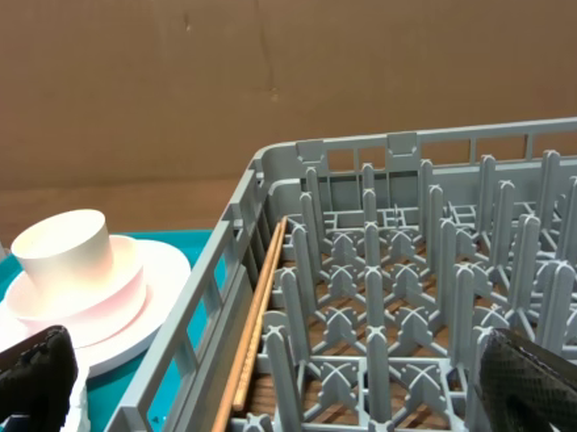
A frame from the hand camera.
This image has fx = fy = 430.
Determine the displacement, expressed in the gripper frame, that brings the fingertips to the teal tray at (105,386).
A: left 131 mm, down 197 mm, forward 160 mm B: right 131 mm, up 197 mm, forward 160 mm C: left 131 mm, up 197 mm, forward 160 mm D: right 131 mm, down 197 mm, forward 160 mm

A: left 131 mm, down 197 mm, forward 160 mm

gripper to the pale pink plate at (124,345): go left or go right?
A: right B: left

B: left

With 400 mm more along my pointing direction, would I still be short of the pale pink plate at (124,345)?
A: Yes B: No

B: No

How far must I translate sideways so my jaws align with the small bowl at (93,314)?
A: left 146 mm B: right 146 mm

A: left 146 mm

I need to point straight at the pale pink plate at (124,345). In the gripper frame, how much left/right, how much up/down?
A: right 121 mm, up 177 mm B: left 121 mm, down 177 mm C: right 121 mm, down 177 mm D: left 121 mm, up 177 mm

B: left 121 mm, down 177 mm

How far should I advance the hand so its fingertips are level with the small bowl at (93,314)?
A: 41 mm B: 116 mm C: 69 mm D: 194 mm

D: 194 mm

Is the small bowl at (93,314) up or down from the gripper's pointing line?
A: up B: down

B: down

